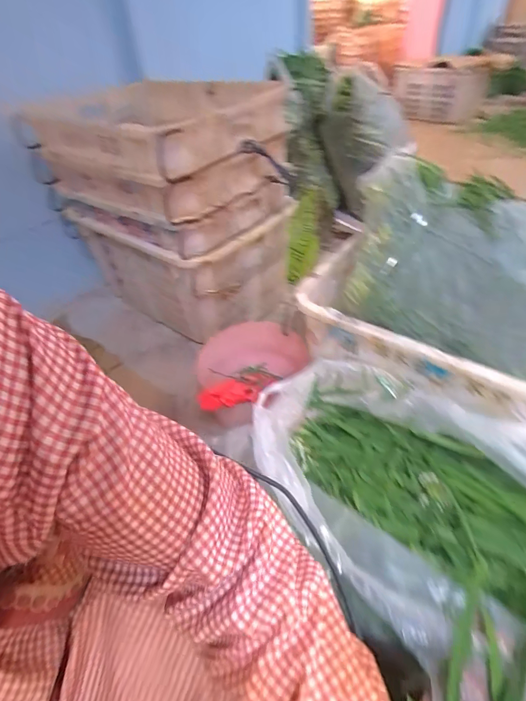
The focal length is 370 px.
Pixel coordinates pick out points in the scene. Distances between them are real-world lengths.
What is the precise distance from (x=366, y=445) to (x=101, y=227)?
39.44 inches

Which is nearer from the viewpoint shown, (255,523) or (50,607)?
(255,523)

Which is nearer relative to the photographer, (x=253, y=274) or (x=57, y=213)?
(x=253, y=274)

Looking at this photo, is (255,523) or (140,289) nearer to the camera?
(255,523)

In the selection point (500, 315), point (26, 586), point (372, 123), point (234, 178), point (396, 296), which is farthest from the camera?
point (372, 123)

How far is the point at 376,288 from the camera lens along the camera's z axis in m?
0.802

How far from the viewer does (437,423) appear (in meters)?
0.545

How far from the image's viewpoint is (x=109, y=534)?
239mm

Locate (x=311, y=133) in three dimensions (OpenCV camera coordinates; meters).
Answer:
(0.217, -0.970, 1.646)

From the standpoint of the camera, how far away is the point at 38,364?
0.181 m

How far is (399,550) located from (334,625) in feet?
0.753

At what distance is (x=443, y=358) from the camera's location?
63.9 cm

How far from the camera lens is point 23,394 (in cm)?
18.0

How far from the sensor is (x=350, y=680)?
0.237m

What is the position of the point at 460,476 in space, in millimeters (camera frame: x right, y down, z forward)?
(284, 180, 529)

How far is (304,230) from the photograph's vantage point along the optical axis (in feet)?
4.711

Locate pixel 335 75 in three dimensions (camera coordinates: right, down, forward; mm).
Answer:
(337, -1272, 1705)

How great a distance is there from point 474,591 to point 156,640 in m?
0.328

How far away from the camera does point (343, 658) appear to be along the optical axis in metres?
0.243

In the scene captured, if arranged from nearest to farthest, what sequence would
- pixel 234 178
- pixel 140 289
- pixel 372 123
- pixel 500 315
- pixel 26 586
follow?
pixel 26 586 < pixel 500 315 < pixel 234 178 < pixel 140 289 < pixel 372 123

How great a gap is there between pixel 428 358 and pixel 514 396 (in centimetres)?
14.0

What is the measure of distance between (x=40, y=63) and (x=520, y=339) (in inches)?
73.84

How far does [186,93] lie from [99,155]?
37.6cm
